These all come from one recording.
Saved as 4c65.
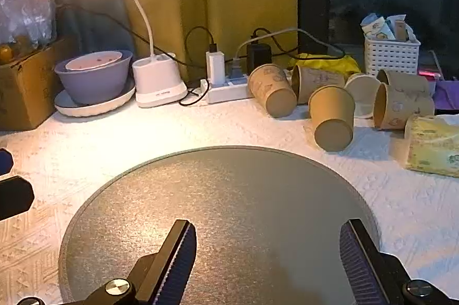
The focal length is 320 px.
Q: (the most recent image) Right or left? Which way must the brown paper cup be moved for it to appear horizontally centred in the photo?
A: left
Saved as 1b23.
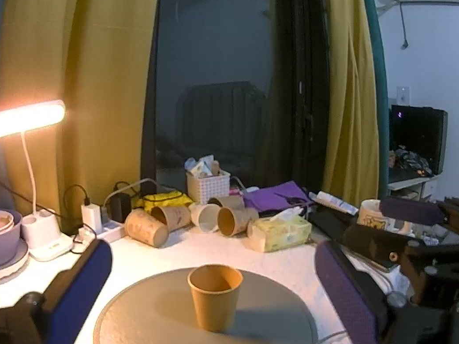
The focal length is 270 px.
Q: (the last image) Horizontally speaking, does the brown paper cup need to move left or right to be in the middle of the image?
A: right
